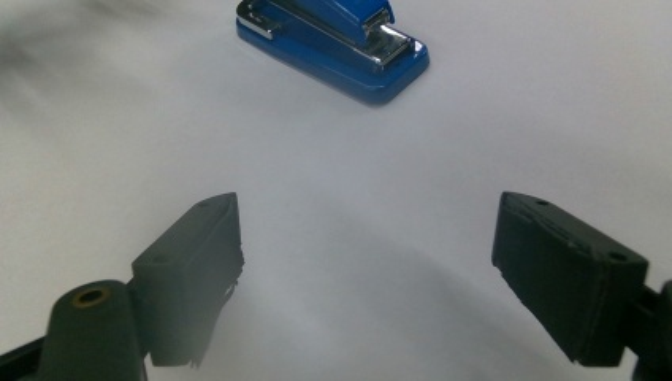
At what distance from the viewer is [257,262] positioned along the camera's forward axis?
0.15m

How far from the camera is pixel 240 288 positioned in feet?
0.47

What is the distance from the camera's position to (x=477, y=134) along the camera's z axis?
0.538 feet

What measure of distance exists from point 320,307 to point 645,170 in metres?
0.14

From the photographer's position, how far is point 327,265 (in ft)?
0.46

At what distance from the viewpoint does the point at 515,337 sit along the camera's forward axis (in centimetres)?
11.7

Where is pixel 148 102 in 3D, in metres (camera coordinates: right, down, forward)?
(-0.118, -0.056, 0.216)

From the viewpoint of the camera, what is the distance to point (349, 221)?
150 mm

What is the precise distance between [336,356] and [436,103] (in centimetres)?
12.9

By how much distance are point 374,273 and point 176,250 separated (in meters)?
0.09

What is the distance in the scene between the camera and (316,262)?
5.62 inches

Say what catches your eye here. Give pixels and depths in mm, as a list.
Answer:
- stapler (333, 42): 189 mm

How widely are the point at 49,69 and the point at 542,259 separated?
1.091 ft

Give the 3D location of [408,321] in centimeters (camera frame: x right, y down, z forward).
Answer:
(2.7, 4.7, 12.5)

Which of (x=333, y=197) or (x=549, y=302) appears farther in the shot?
(x=333, y=197)

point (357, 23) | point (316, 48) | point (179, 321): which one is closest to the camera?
point (179, 321)

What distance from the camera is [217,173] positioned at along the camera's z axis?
17.6 centimetres

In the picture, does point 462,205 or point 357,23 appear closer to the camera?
point 462,205
